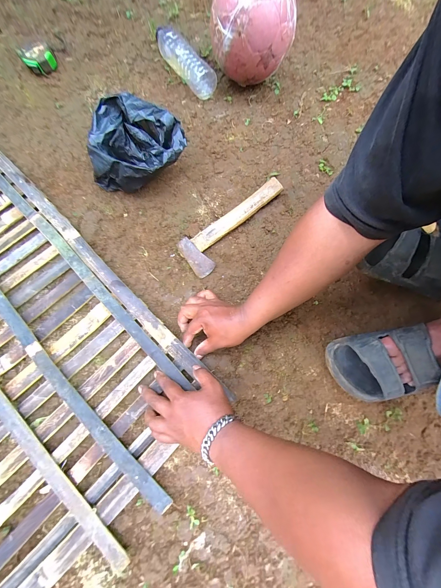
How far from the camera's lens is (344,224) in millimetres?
281

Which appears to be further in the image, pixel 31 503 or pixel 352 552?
pixel 31 503

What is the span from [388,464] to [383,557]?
1.201ft

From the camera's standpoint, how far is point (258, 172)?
0.549 metres

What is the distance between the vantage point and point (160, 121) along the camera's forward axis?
488 millimetres

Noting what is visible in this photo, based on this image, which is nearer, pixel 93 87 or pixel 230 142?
pixel 230 142

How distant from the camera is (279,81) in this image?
2.034ft

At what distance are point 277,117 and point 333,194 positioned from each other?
1.533 feet

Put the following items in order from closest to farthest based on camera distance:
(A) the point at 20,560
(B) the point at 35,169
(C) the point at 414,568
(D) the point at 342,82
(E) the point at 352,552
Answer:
(C) the point at 414,568 < (E) the point at 352,552 < (A) the point at 20,560 < (B) the point at 35,169 < (D) the point at 342,82

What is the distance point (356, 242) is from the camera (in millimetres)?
288

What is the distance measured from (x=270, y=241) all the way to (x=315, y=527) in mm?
440

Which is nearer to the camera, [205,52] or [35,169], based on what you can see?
[35,169]

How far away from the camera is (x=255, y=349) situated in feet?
1.482

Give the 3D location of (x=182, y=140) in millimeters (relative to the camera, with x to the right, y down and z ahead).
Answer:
(-79, -325, 485)

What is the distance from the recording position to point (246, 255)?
19.69 inches

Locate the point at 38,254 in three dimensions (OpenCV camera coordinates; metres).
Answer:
(-0.400, -0.088, 0.507)

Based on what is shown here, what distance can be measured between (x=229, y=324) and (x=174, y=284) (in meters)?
0.159

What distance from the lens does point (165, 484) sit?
0.398 meters

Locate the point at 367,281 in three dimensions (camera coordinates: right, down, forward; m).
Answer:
(0.314, -0.029, 0.498)

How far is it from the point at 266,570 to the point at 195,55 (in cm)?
104.8

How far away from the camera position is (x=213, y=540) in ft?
1.243

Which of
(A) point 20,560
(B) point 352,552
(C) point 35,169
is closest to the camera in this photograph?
(B) point 352,552

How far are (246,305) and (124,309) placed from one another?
0.773 feet
